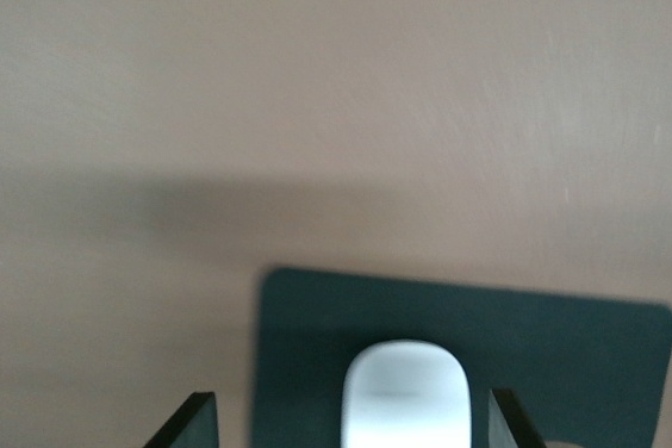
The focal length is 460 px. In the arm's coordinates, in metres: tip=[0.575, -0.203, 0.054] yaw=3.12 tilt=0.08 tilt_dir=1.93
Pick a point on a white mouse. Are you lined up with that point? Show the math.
White mouse: at (406, 406)
Where the gripper would land: (359, 337)
Gap right in the picture ≈ 0.021 m
Gap up in the picture ≈ -0.025 m
Picture right, in the arm's axes = (cos(yaw), sin(yaw)) = (cos(3.12), sin(3.12)) = (-1.000, 0.022)
Picture up, in the arm's axes = (-sin(yaw), cos(yaw)) = (-0.022, -1.000)
Move = gap right × picture right + gap up × picture up = 0.021 × (-1.000, 0.022) + (-0.025) × (-0.022, -1.000) = (-0.020, 0.025) m
New position = tip + move = (0.575, -0.203) + (-0.020, 0.025) = (0.555, -0.178) m
Distance to move = √((-0.020)² + 0.025²) = 0.032 m
Lined up (within 0.02 m)? 0.032 ≥ 0.02, so no
